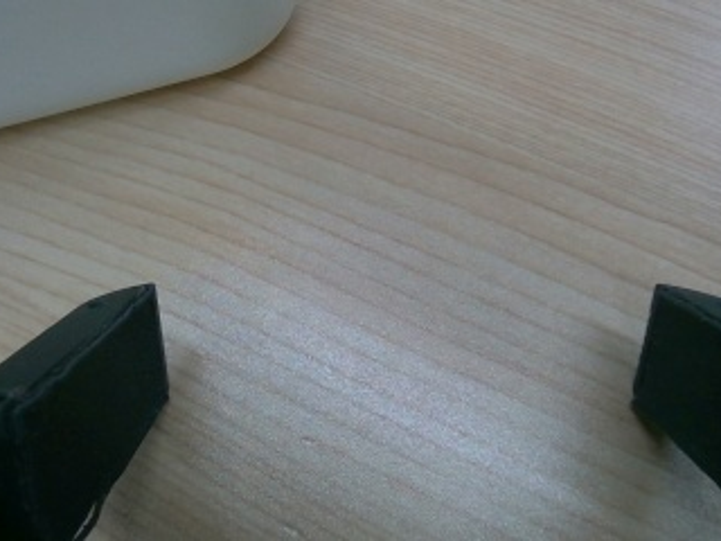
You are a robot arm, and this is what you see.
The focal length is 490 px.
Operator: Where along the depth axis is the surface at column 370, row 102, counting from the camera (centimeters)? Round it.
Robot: 13cm
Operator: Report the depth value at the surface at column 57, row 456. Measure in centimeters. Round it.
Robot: 6cm
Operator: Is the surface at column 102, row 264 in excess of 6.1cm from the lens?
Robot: Yes
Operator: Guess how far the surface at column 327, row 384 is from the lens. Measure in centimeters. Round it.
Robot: 10cm
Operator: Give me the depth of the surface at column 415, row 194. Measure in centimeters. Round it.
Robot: 12cm
